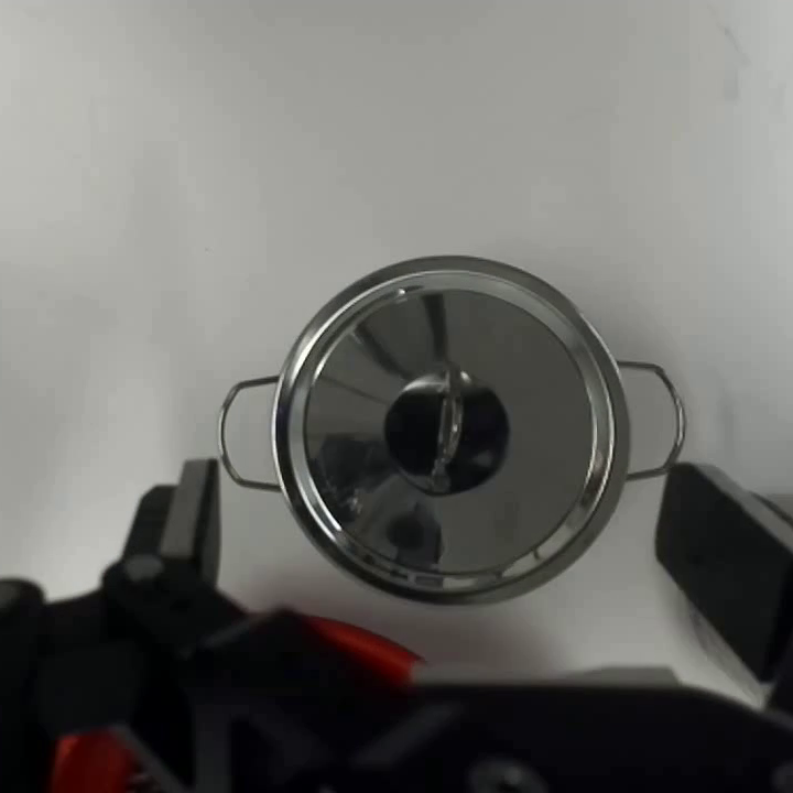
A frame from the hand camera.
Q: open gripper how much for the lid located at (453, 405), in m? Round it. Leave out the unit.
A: 0.10
